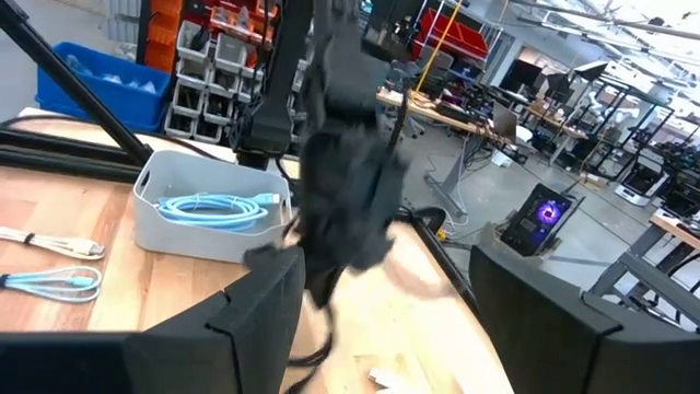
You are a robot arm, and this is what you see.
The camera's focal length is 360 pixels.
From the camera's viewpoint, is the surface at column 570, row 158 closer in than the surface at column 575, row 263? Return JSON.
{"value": false}
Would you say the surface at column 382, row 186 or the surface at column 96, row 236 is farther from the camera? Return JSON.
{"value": "surface at column 96, row 236"}
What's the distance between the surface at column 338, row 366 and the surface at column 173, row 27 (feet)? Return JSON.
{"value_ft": 7.3}
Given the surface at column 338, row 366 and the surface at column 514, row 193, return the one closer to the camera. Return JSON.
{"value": "surface at column 338, row 366"}
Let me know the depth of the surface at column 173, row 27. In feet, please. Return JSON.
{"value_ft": 6.6}
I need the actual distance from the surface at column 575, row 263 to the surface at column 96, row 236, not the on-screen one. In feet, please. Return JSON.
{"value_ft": 11.3}
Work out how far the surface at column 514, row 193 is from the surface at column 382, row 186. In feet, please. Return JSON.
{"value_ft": 13.9}
